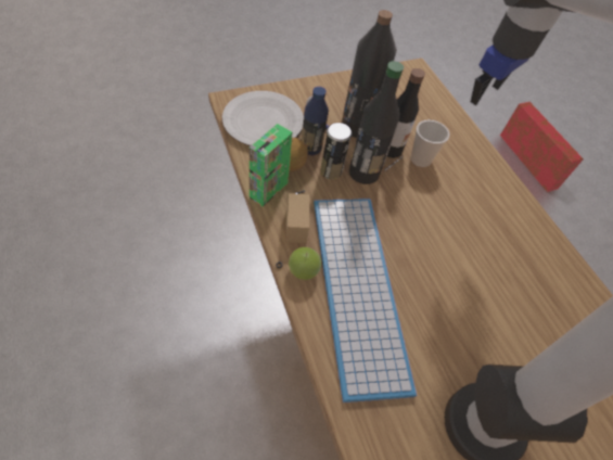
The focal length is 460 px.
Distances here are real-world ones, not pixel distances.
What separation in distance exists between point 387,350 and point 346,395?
0.371 ft

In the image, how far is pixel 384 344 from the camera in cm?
85.1

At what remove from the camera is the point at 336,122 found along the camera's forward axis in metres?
1.201

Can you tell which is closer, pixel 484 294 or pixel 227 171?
pixel 484 294

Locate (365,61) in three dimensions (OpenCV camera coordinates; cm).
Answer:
(12.7, -36.7, 99.7)

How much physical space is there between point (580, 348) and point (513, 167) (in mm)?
2044

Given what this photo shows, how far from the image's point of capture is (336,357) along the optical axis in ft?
2.744

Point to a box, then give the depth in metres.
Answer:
(269,164), 0.926 metres

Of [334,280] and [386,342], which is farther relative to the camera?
[334,280]

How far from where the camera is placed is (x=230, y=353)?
5.499ft

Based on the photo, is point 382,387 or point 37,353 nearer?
point 382,387

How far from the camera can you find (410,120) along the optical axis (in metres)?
1.048

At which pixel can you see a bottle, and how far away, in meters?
[407, 113], 1.029 meters

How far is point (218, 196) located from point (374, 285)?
1297 millimetres

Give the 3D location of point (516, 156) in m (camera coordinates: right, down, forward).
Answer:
(1.088, -0.379, 2.403)

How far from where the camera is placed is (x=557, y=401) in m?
0.570

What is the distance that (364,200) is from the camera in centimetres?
104.3

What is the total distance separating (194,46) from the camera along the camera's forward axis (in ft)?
8.799

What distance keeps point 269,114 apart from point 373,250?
47.2 centimetres
